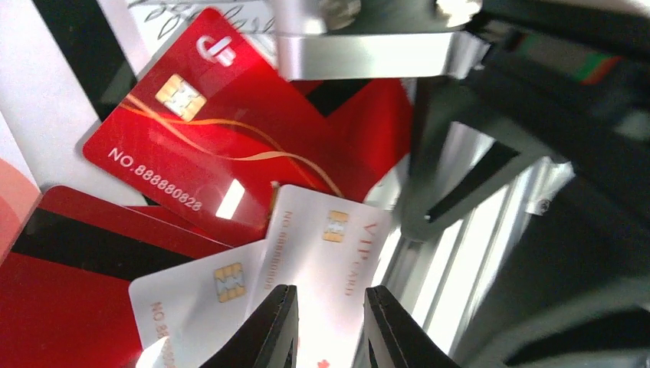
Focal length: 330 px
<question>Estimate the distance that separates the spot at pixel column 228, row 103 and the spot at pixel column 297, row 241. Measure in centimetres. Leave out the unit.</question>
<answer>5.1</answer>
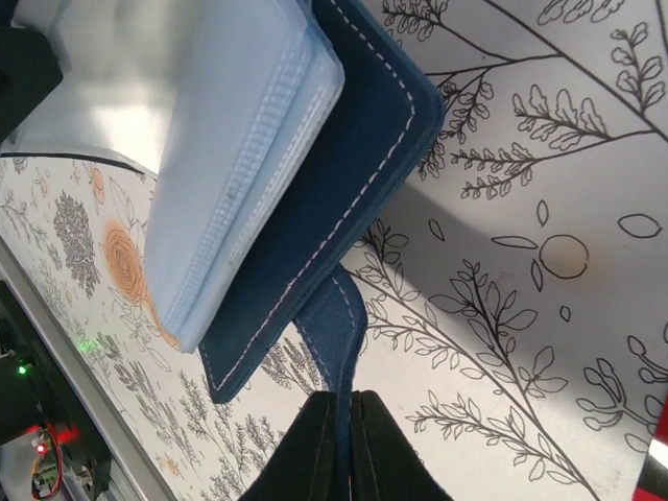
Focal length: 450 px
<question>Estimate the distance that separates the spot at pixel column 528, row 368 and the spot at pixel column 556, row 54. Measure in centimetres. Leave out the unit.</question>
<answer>6.3</answer>
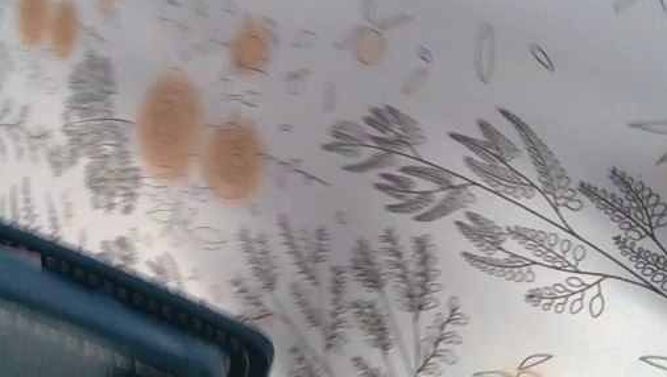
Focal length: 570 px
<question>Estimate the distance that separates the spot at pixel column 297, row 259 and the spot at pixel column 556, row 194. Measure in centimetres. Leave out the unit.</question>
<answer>8.0</answer>
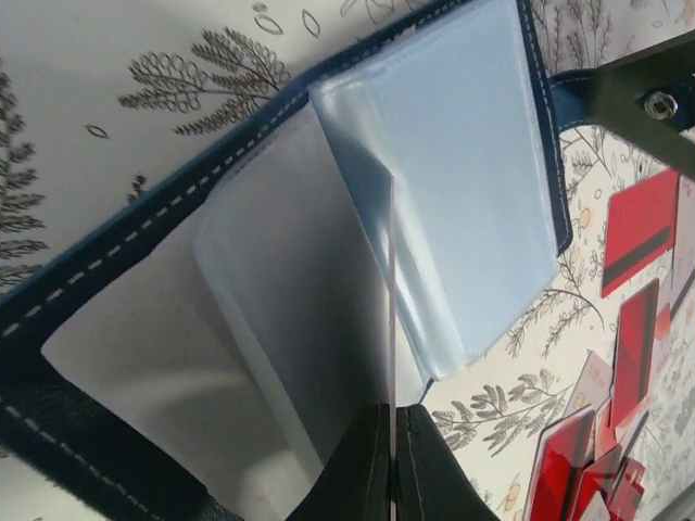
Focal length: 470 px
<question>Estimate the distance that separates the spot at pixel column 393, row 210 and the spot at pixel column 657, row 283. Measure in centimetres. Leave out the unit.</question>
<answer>24.5</answer>
